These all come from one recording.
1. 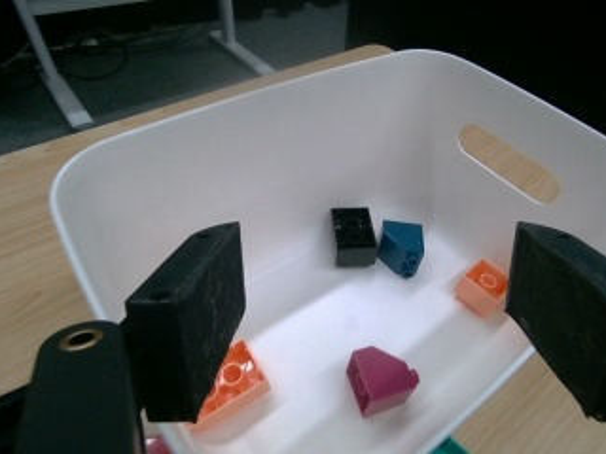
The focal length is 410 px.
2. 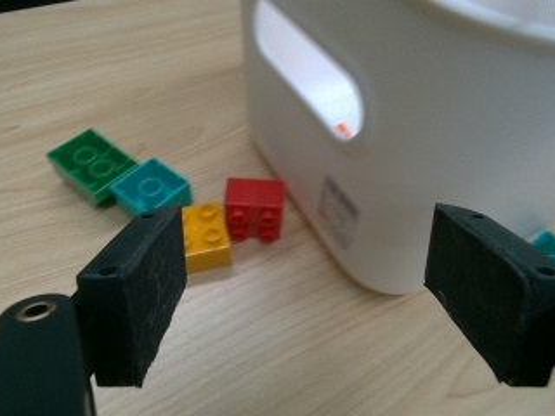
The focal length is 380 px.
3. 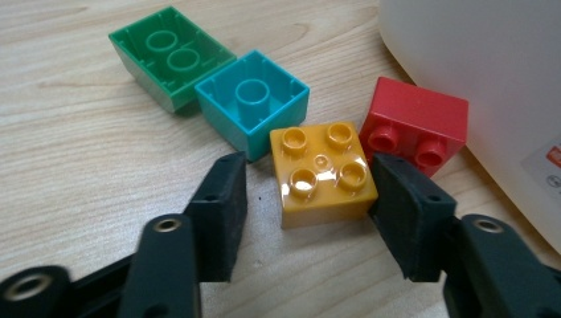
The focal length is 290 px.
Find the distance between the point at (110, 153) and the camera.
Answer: 11.9 centimetres
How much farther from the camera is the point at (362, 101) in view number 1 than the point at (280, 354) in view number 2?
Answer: 10.1 centimetres
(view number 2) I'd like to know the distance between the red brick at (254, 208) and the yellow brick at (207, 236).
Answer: 2.8 centimetres
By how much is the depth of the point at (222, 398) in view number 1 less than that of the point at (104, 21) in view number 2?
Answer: 12.1 centimetres
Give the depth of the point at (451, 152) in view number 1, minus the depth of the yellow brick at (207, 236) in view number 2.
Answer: 11.6 centimetres
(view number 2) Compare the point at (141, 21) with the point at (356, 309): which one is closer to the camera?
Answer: the point at (356, 309)
